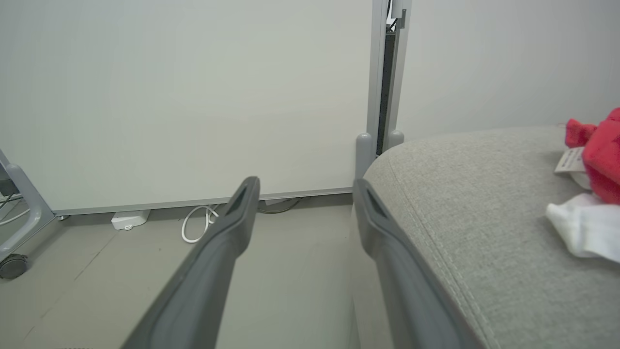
Q: how far away is the small white box near 128,219 from the pale wall panel near 184,97
(in m) No need to be exact.
A: 0.45 m.
Q: how far away is pixel 121,109 from the seat near 474,203
(in m) No need to be exact.
A: 0.69 m.
Q: Compare the depth of the seat near 474,203 and the grey post near 380,82. Which is farther?
A: The grey post.
Q: What's the depth of the small white box near 128,219 in this frame? (in m) No need to be exact.
A: 0.71 m.
